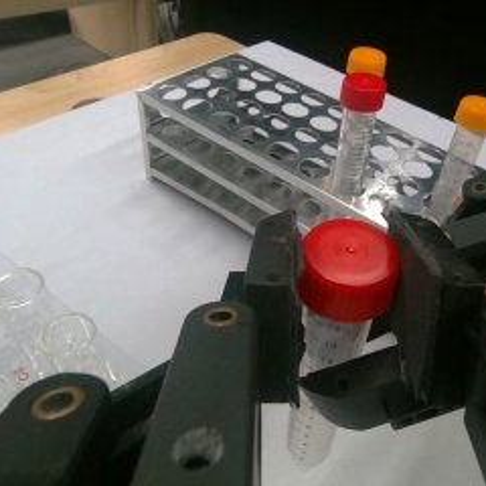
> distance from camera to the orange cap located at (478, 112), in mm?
222 mm or so.
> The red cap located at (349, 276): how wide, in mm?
About 19 mm across.
